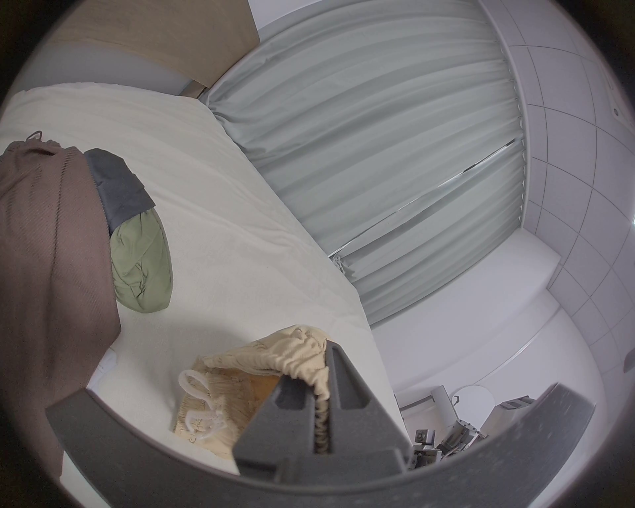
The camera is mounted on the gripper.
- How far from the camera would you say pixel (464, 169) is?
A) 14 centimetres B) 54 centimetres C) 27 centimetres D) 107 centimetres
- D
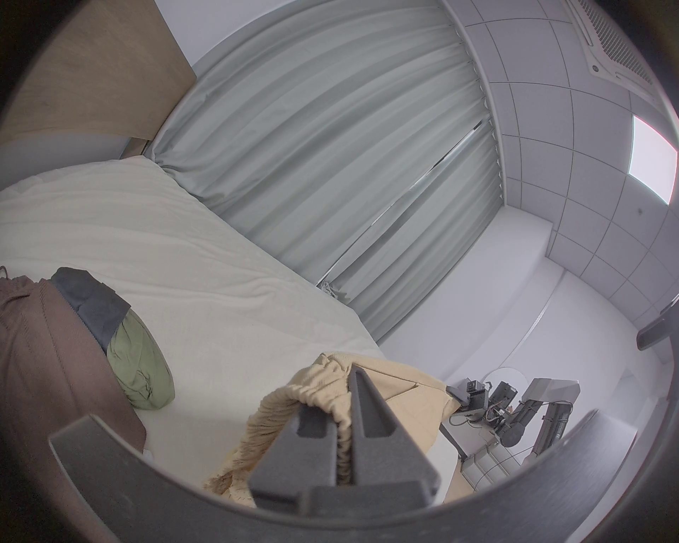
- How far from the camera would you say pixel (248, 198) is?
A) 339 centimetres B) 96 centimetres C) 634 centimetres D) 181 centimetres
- B
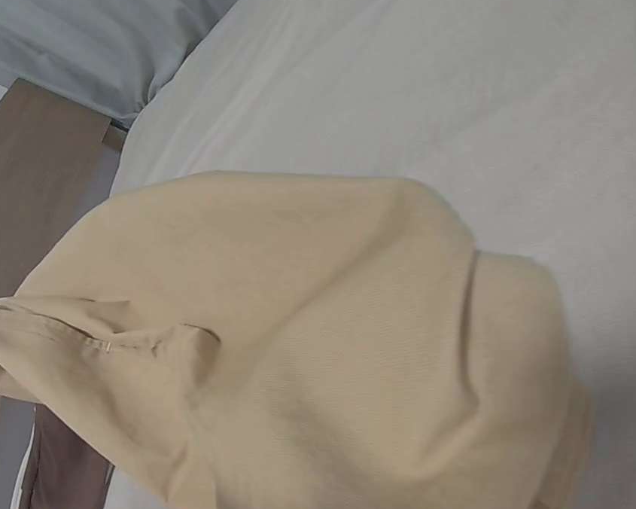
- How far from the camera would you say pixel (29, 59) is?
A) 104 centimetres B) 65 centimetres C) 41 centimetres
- A
